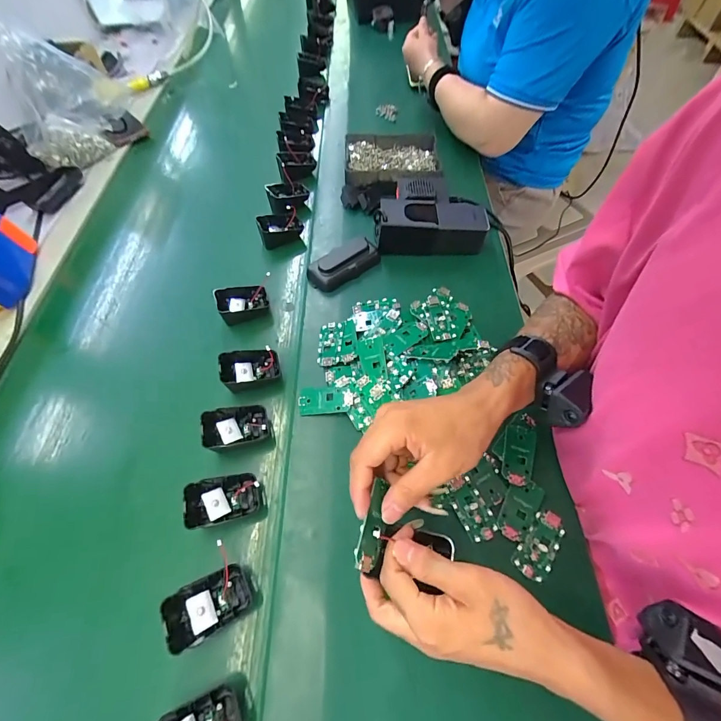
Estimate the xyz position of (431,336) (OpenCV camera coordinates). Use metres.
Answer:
(0.087, -0.030, 0.456)

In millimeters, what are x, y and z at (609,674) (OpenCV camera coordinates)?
(152, 191, 232)

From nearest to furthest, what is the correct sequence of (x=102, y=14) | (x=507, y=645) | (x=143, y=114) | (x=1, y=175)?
(x=507, y=645), (x=1, y=175), (x=143, y=114), (x=102, y=14)

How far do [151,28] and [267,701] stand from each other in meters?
1.545

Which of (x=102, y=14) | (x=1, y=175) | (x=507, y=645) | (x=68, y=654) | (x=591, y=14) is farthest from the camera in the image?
(x=102, y=14)

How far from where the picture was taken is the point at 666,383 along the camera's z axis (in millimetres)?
233

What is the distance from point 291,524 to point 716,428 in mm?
327

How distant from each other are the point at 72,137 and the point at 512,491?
0.933m

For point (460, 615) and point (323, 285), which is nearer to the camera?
point (460, 615)

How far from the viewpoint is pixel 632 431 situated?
0.863 feet

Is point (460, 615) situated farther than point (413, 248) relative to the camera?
No

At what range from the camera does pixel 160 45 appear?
1.060 m

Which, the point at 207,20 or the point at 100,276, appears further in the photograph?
the point at 207,20

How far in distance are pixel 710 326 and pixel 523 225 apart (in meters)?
0.725

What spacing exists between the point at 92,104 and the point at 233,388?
66.7cm

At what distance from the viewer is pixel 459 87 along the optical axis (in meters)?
0.661

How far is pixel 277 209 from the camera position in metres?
0.594

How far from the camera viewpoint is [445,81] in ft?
2.192

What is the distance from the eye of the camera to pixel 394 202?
1.736 feet

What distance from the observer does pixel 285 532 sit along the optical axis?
14.17 inches

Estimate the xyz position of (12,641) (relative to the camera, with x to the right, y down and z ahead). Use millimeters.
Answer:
(-386, 311, 402)

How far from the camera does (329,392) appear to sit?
42.9cm

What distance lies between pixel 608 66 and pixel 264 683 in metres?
0.985
